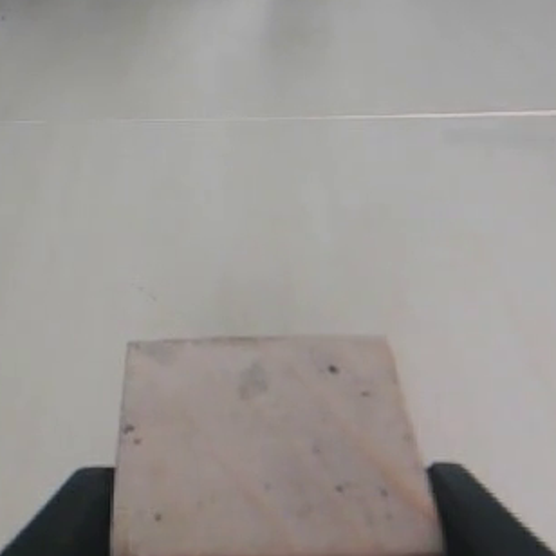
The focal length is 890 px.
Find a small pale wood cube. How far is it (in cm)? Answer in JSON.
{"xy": [280, 540], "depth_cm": 9.4}
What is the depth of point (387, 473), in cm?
10.1
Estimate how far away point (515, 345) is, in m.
0.499
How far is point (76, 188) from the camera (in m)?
0.672
